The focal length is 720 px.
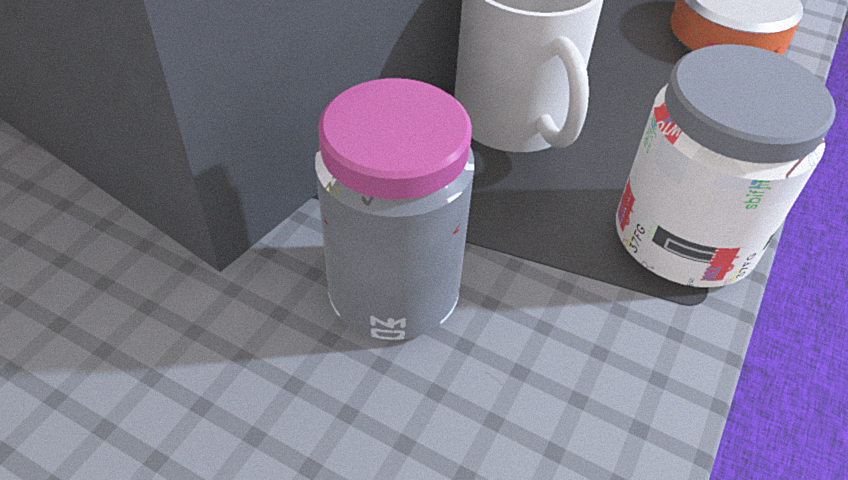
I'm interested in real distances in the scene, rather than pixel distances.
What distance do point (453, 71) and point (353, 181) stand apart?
23.0cm

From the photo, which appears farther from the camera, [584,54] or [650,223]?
[584,54]

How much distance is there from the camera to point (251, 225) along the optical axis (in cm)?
38.0

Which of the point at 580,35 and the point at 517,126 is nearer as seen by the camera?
the point at 580,35

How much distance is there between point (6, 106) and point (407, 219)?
291mm

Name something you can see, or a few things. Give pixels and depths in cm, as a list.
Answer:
- can (736, 23): 49.2 cm

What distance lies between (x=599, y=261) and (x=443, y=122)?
146 millimetres

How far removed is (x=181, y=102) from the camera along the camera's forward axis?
0.298 meters

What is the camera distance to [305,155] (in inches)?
15.34

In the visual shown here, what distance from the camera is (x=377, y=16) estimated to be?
38.2 cm

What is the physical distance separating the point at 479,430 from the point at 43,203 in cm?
27.4

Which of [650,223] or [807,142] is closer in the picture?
[807,142]

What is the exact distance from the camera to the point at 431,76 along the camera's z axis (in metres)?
0.462

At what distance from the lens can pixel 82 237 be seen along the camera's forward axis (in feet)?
1.283

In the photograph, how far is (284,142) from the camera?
369mm

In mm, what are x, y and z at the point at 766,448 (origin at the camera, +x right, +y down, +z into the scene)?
(605, 368, 1278)

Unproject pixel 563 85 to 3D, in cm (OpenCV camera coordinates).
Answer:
(8.0, -8.9, 41.7)

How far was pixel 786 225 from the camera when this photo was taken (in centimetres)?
164.0
